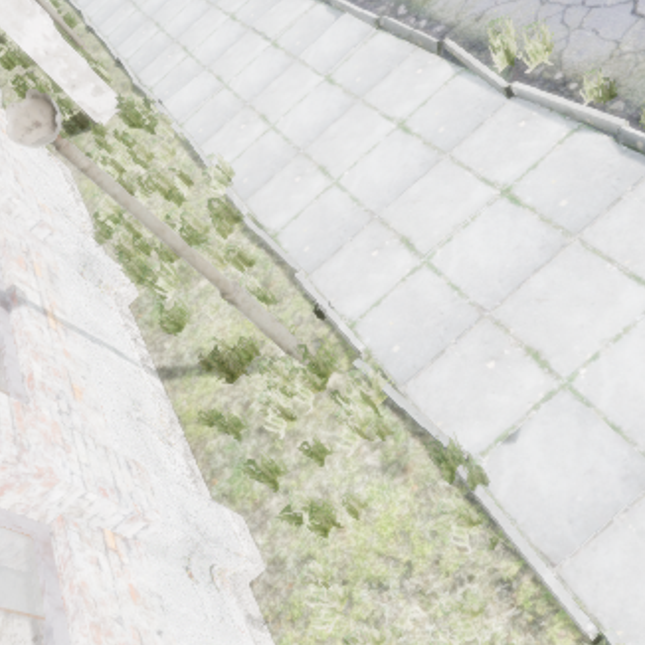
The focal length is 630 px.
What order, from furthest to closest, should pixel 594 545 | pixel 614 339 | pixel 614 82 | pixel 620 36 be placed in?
pixel 620 36 → pixel 614 82 → pixel 614 339 → pixel 594 545

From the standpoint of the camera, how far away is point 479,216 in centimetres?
612

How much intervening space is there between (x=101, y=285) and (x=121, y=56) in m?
7.22

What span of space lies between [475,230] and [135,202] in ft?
10.5

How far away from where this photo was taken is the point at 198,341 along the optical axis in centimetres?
733

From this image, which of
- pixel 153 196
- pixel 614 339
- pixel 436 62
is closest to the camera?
pixel 614 339

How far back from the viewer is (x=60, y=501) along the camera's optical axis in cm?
386

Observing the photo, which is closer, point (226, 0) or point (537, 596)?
point (537, 596)

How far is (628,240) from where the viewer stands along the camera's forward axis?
5099 millimetres

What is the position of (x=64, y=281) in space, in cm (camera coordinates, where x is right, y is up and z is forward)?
(-277, 41, 716)

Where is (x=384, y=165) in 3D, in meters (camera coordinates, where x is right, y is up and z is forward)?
(0.74, 1.77, 7.33)

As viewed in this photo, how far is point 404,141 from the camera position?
738cm

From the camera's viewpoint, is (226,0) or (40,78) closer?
(226,0)

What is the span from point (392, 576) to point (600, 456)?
68.7 inches

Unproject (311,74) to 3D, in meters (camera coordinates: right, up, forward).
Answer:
(-0.11, 3.50, 9.35)

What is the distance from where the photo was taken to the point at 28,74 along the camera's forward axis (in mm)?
16022

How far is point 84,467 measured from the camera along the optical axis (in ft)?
13.4

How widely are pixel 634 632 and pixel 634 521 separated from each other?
0.68 m

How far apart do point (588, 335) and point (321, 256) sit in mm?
3142

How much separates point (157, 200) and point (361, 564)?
21.9ft

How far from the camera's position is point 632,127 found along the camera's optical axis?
5736mm

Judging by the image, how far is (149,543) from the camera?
14.4 feet
